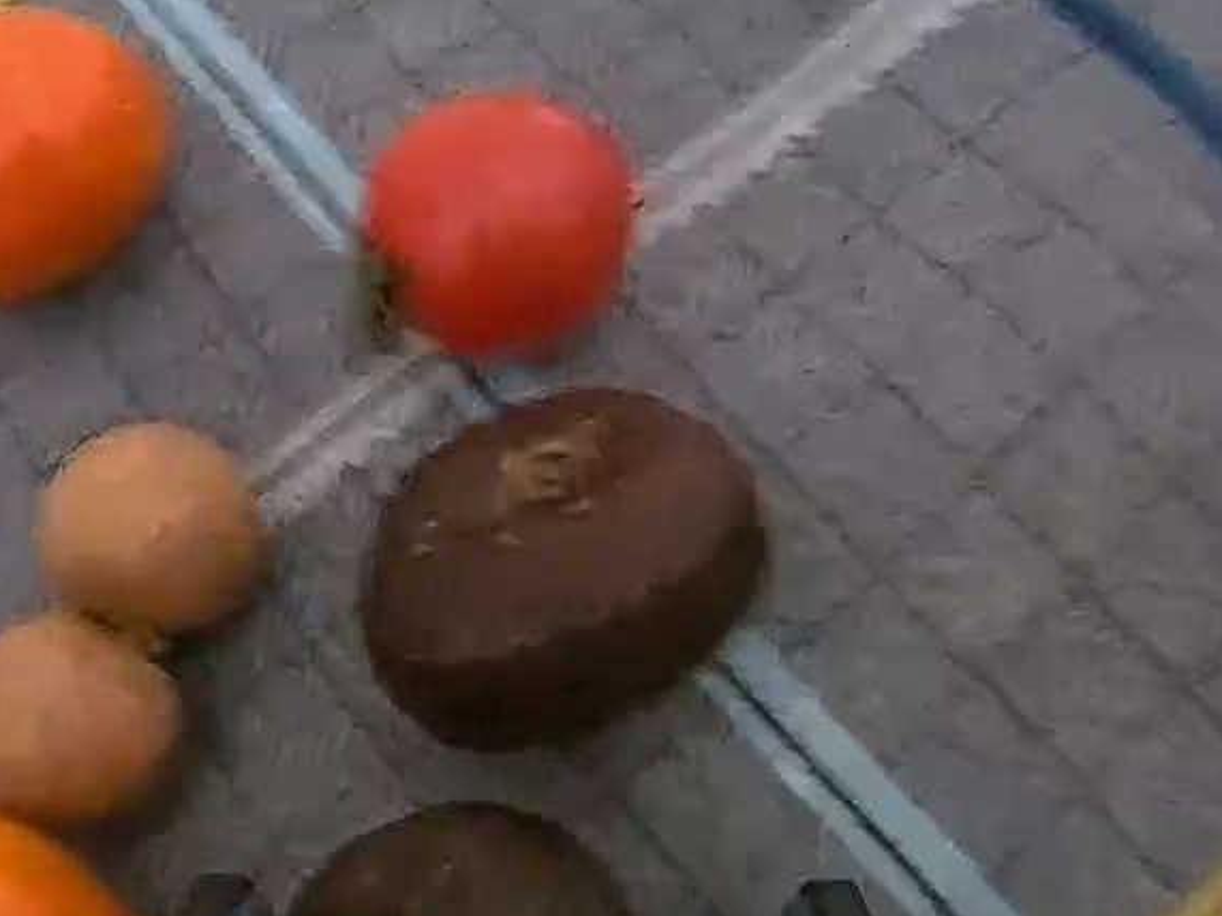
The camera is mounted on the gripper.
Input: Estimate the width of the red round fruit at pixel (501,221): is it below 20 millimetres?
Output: no
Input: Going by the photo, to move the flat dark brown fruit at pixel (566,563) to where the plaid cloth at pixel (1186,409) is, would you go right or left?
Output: right
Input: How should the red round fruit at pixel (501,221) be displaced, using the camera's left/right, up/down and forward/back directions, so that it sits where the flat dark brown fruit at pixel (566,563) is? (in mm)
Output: 6 millimetres right; 37 millimetres down; 16 millimetres back
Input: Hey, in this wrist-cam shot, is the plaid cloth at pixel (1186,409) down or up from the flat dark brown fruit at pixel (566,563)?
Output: up
